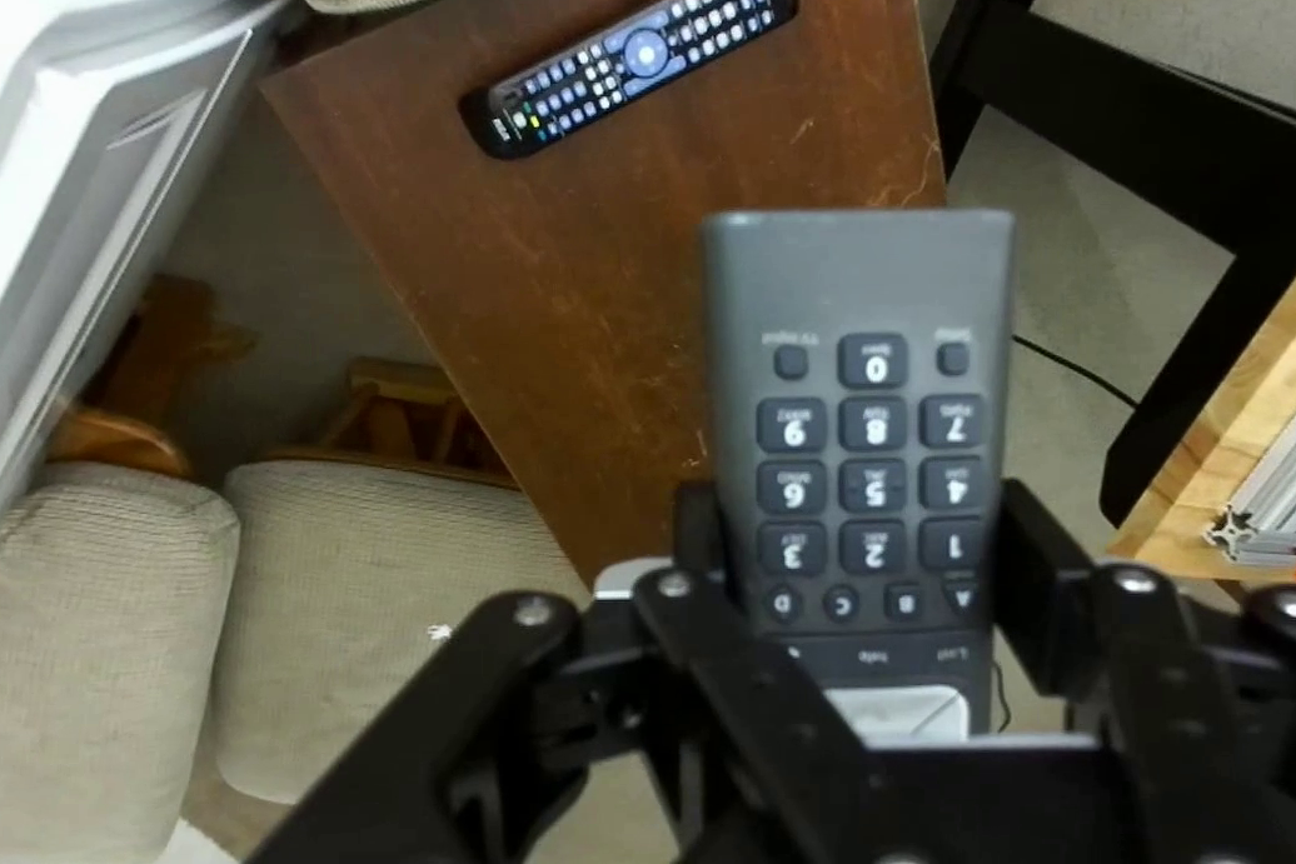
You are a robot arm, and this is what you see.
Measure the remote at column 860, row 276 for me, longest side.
7.8 cm

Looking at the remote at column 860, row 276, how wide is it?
4.6 cm

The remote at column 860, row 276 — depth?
13.7 cm

